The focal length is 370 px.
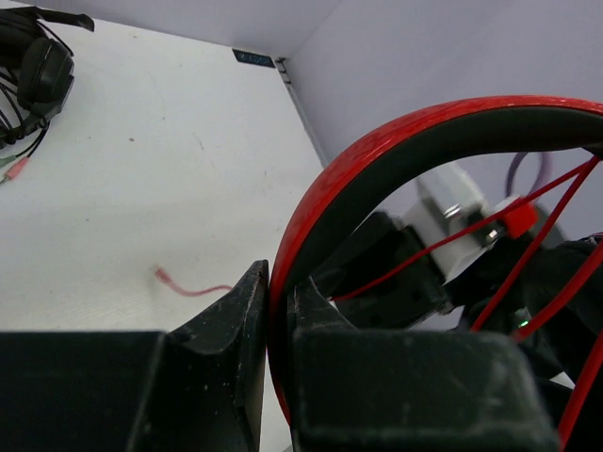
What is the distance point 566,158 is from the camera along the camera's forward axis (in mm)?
564

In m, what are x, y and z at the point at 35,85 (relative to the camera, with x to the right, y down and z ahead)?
(-0.290, -0.162, 0.409)

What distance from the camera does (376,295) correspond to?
0.268m

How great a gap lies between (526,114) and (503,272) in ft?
0.705

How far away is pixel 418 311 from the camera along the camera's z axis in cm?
24.2

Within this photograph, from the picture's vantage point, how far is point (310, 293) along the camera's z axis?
0.346ft

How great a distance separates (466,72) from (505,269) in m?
0.487

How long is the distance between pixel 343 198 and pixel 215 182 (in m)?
0.515

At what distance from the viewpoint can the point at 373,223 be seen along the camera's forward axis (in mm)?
272

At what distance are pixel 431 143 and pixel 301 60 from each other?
2.800 ft

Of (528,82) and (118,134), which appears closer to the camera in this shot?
(118,134)

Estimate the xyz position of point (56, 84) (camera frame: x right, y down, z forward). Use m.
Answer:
(-0.277, -0.169, 0.425)

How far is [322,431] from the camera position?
0.095 feet

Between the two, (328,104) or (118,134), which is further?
(328,104)

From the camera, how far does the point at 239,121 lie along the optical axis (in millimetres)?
687

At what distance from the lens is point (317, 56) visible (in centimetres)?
83.4

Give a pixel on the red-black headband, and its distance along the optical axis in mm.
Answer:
[377,155], 102 mm

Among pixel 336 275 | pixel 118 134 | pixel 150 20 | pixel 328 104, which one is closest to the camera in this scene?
pixel 336 275
